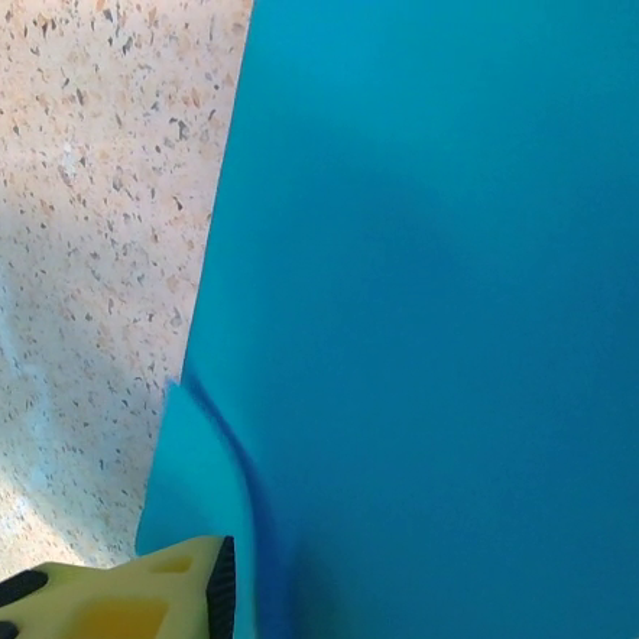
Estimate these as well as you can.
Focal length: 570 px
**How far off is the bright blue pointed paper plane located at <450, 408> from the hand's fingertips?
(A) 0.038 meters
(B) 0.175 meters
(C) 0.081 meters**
A

